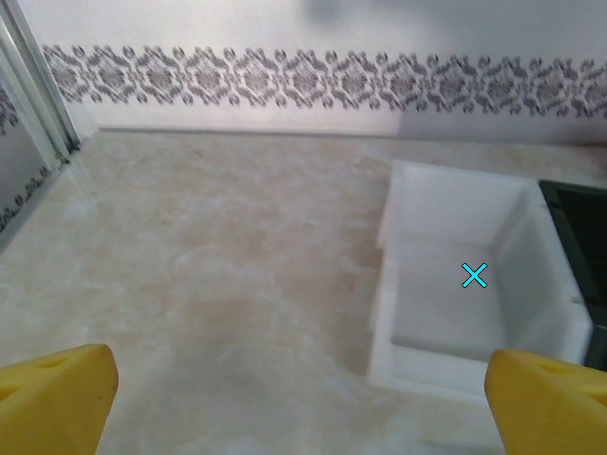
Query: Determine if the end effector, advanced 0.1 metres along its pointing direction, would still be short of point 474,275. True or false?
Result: true
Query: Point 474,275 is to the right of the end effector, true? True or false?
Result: true
